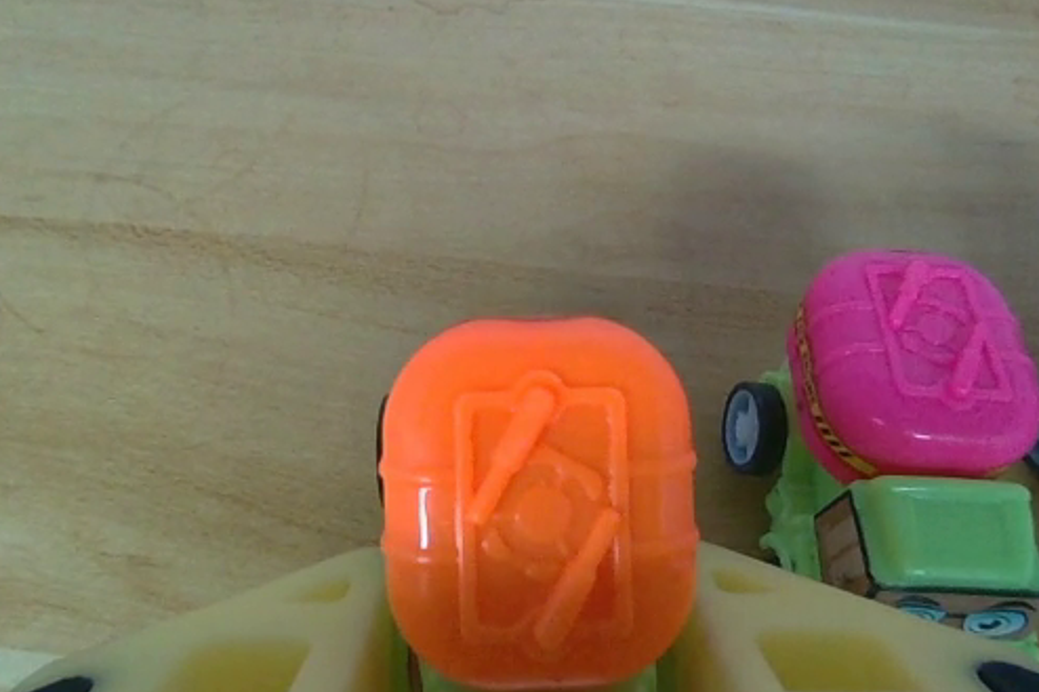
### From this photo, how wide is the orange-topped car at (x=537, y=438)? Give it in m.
Approx. 0.025 m.

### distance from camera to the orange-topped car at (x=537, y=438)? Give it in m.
Approx. 0.064 m.

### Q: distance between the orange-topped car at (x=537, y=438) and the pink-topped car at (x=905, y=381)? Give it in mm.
Approx. 51 mm.

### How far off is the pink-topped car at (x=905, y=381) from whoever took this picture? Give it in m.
Approx. 0.093 m.

